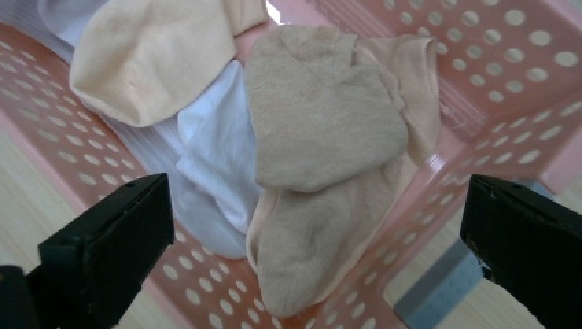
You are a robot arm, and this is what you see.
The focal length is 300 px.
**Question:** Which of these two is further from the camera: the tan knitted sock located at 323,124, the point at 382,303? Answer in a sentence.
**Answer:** Comparing the tan knitted sock located at 323,124 with the point at 382,303, the object at greater depth is the tan knitted sock located at 323,124.

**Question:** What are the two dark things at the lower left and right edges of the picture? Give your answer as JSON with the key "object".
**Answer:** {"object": "gripper jaws"}

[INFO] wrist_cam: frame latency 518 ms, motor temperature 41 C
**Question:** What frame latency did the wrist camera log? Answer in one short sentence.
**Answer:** The logged frame latency was 518 ms.

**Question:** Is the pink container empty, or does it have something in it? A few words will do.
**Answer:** Not empty, holding fabric items

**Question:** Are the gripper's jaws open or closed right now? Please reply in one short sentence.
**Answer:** The gripper is open, with its two jaws wide apart.

